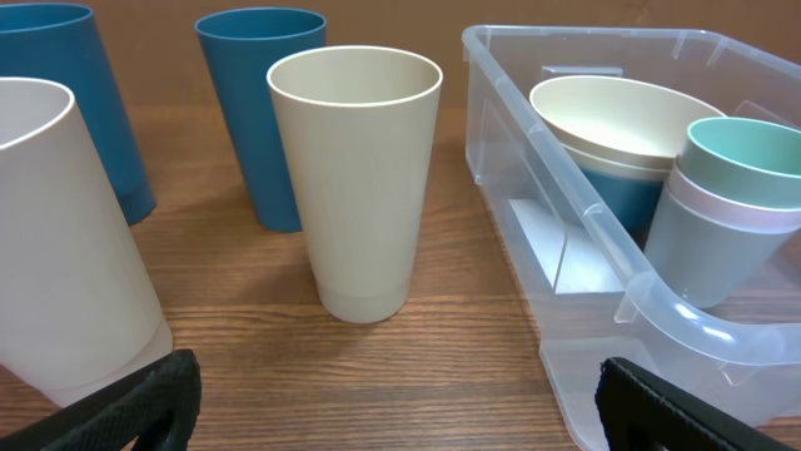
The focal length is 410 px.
Input: Is the white bowl at (621,118) left or right of the gripper, and by how much? I need it in m. Positive means right.
Output: 0.226
Input: Looking down the gripper's axis, how far ahead of the tips is the dark blue cup at (51,45)? I need it in m.
Output: 0.212
Input: Which way is the light blue cup at (755,154), left or right of the gripper jaws?
Output: right
Input: If I want the jaws centered on the dark blue cup at (51,45) vertically in the wrist view, how far up or down do I go? I need it in m. Positive means down.
Output: -0.063
Input: Euclidean distance, fingertips → the container at (724,350)? I need it in m.
Output: 0.111
Input: how much do we shift the wrist sideways to center the fingers on the dark blue cup at (51,45)
I need it in m. Count right as positive.
Output: -0.225
